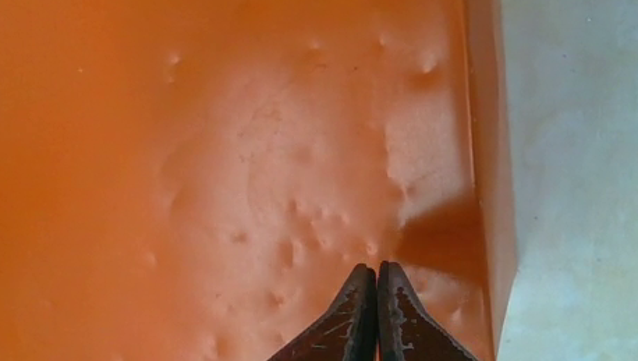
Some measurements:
Q1. Given point (375, 120) and point (605, 218), return the one farther from the camera.
A1. Point (605, 218).

Q2. what's the real distance point (559, 63) to point (269, 166)
A2. 10.2 centimeters.

Q3. Identify whichever of point (576, 294) and point (269, 166) lies farther from the camera.
A3. Point (576, 294).

Q4. How far away from the viewer does point (562, 45) sit?
A4. 19.0 centimeters.

Q5. Quick check: how far is point (375, 120) from point (605, 218)?
A5. 10.0 centimeters.

Q6. Quick one: depth of point (559, 63)?
A6. 19.1 centimeters.

